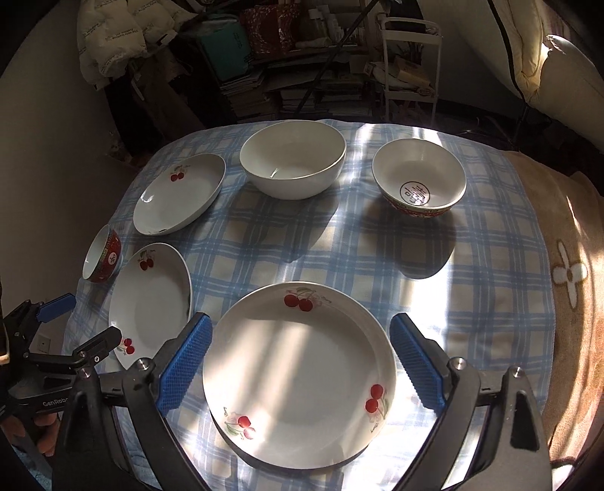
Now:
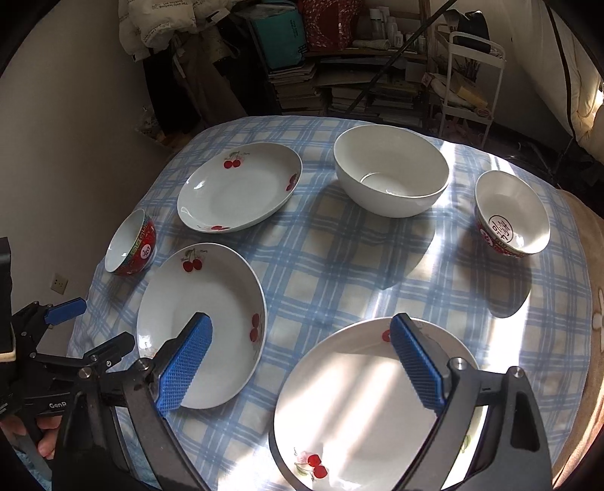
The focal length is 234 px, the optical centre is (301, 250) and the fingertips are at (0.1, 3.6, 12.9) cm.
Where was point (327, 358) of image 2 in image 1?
[241, 326]
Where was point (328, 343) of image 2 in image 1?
[237, 312]
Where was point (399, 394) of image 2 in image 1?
[310, 357]
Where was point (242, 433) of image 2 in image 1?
[189, 401]
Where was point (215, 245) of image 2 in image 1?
[160, 244]
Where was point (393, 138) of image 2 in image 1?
[297, 131]
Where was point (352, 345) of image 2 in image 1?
[259, 312]
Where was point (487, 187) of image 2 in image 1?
[394, 155]
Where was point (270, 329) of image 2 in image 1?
[201, 306]
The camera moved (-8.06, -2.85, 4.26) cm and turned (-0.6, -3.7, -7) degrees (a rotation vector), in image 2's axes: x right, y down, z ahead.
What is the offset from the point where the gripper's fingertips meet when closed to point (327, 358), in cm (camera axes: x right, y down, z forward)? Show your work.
Same point in image 1: (241, 326)
Lens distortion: too large to triangulate
Estimated depth ~ 18.8 cm
Right of the camera ~ 2.3 cm
Down from the camera ~ 9.5 cm
From the fingertips = (right, down, depth) - fingertips = (2.3, 9.5, 18.8) - (0.1, 3.6, 12.9) = (2.2, 5.9, 5.9) cm
Would the fingertips close on that exact spot? no
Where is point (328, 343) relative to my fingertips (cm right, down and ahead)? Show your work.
Same point in image 1: (237, 312)
Lens distortion: too large to triangulate
Estimated depth ~ 18.6 cm
Right of the camera ~ 2.3 cm
Down from the camera ~ 7.9 cm
From the fingertips = (right, down, depth) - fingertips = (2.3, 7.9, 18.6) - (0.1, 3.6, 12.9) = (2.2, 4.3, 5.7) cm
Would the fingertips close on that exact spot? no
